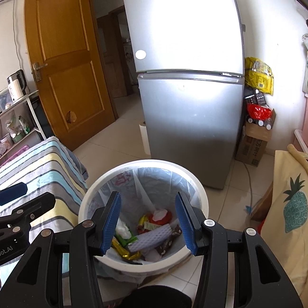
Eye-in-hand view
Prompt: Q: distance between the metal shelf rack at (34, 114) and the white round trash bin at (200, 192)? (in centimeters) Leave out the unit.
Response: 124.7

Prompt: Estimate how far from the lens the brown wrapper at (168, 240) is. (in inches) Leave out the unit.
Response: 11.9

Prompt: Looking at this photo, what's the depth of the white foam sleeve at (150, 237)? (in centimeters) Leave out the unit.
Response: 30.1

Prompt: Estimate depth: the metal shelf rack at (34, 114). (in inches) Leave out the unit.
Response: 32.8

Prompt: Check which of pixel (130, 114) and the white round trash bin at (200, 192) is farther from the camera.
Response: pixel (130, 114)

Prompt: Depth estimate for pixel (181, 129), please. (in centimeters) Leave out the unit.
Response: 67.0

